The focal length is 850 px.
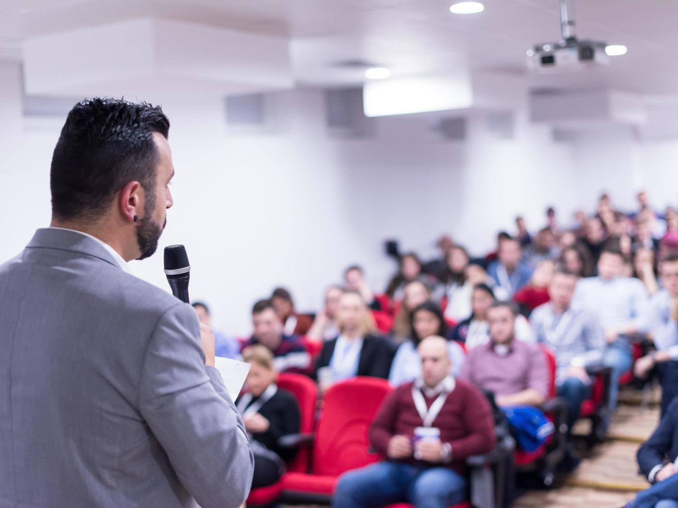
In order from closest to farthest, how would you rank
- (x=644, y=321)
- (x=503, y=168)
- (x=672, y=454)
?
1. (x=672, y=454)
2. (x=644, y=321)
3. (x=503, y=168)

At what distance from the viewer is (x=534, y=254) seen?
1029 cm

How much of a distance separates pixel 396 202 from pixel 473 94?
109 inches

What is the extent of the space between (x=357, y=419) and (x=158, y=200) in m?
3.56

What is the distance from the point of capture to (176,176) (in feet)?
21.4

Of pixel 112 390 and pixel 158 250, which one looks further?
pixel 158 250

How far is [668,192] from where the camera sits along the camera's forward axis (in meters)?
15.0

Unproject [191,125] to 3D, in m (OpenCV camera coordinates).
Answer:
(-1.23, -1.07, 7.12)

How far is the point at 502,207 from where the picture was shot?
39.6 ft

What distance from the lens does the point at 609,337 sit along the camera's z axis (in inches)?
257

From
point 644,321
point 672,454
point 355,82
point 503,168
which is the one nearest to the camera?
point 672,454

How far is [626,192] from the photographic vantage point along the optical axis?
14.8 m

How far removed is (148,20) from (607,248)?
175 inches

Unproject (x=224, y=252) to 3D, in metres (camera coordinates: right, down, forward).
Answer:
(-1.01, -0.02, 7.51)

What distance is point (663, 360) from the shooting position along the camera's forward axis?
5198mm

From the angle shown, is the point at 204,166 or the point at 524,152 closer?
the point at 204,166

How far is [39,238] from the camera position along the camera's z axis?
1.35 m

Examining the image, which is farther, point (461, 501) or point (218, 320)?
point (218, 320)

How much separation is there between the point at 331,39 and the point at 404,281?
3943 mm

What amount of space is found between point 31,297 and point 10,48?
4307 mm

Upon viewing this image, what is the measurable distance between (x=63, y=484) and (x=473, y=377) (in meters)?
4.37

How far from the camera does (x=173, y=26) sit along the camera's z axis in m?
4.48

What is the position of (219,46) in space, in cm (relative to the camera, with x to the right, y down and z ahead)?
(-66, -116, 475)
